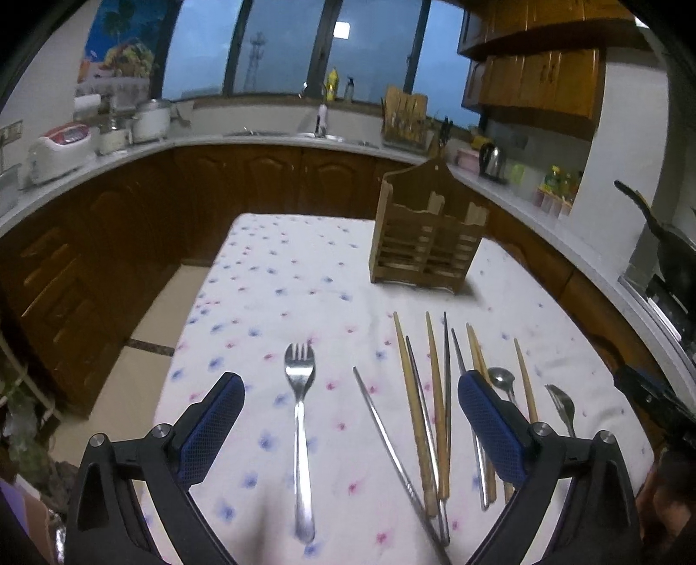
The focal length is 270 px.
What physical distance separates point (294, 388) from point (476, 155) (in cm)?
168.4

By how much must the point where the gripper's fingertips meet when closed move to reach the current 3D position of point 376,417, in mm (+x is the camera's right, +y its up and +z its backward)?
(21, -63, -76)

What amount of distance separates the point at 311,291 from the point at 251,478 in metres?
0.224

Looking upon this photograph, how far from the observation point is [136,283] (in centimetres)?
97.8

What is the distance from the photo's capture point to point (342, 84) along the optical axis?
136.8 centimetres

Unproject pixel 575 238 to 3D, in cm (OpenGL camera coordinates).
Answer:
(71.2, 19.1, -62.0)

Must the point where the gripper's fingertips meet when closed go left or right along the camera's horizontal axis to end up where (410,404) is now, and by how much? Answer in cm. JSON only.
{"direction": "right", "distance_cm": 5.2}

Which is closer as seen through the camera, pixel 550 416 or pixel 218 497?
pixel 218 497

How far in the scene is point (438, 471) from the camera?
0.170m

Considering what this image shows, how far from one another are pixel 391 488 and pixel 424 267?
27.0 cm

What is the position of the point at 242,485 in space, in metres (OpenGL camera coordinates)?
(-0.074, -0.129, -0.141)

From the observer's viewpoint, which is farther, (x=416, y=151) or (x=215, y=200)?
(x=416, y=151)

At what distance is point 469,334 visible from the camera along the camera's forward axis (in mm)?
309

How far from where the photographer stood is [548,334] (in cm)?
34.1

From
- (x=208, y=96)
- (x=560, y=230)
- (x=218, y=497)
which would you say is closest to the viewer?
(x=218, y=497)

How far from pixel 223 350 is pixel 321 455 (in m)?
0.132

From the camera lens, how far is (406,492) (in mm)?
157

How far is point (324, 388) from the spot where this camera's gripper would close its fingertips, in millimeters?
103

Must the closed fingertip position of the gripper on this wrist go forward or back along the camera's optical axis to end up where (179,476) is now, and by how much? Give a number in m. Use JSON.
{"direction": "back", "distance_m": 0.079}

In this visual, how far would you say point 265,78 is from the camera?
1336 millimetres

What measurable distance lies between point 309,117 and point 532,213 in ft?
4.638

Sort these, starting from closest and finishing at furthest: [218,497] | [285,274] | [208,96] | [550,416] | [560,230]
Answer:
[218,497] < [550,416] < [285,274] < [560,230] < [208,96]

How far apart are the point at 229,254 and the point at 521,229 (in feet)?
2.492

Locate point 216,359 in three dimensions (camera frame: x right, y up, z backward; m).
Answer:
(-0.124, -0.056, -0.222)

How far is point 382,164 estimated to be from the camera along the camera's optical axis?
1.159 m

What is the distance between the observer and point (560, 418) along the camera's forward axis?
215mm

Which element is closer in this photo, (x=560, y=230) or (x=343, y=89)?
(x=560, y=230)
